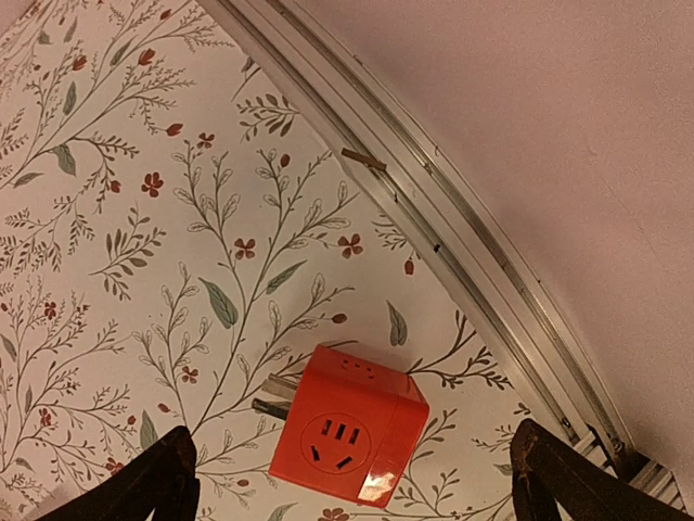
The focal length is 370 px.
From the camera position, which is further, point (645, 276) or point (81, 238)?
point (81, 238)

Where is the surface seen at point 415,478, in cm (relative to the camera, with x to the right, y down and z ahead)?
(4.3, 13.9, 20.4)

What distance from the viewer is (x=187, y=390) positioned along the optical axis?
0.683ft

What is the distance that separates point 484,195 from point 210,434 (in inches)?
9.32

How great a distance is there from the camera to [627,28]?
7.4 cm

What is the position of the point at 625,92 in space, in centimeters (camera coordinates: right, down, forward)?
(9.4, -5.6, 9.2)

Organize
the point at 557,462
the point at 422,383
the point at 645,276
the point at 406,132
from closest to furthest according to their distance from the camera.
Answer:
the point at 557,462
the point at 645,276
the point at 422,383
the point at 406,132

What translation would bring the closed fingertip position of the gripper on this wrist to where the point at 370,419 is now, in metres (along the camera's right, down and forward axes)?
(0.008, 0.017, 0.056)

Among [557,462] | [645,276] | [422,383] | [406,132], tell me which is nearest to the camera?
[557,462]

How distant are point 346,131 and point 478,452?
0.221 metres

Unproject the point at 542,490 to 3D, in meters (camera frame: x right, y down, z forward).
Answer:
(0.052, 0.061, 0.076)

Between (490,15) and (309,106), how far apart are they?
0.131m

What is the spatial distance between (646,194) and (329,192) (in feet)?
0.544

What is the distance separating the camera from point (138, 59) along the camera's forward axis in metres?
0.222

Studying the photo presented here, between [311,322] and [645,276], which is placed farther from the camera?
[311,322]

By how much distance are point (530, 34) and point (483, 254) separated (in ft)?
0.466

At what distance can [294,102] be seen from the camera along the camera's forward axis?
0.725 feet

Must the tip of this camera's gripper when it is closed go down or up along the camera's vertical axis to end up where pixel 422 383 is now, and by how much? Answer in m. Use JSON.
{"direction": "down", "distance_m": 0.021}

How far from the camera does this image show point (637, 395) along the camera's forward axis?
0.642ft

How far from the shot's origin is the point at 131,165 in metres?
0.216

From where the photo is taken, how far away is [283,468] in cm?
14.8

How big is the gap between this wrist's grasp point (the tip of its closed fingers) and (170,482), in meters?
0.051

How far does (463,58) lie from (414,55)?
42mm

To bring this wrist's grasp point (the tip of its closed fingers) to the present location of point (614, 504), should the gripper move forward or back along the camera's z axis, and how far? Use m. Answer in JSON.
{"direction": "back", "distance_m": 0.046}

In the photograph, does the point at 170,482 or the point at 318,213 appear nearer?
the point at 170,482

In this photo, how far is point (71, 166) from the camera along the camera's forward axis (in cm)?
21.7

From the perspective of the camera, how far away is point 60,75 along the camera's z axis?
0.728 feet
